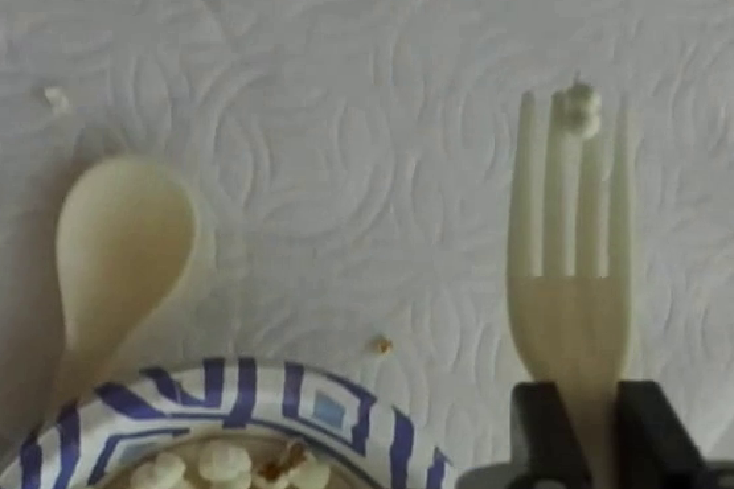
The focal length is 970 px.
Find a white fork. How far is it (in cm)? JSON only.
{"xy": [566, 245], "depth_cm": 17.7}
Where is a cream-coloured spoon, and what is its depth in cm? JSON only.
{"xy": [126, 214], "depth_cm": 26.5}
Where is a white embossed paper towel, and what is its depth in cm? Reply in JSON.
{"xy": [290, 13], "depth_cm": 27.4}
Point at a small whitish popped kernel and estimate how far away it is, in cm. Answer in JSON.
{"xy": [162, 472], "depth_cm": 27.0}
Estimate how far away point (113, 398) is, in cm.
24.3
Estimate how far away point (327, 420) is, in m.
0.260
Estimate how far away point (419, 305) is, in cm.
29.6
